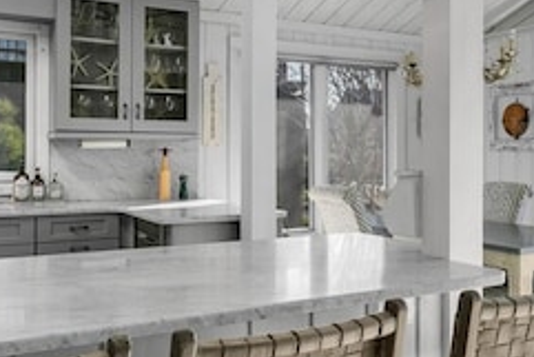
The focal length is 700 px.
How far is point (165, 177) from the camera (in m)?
5.090
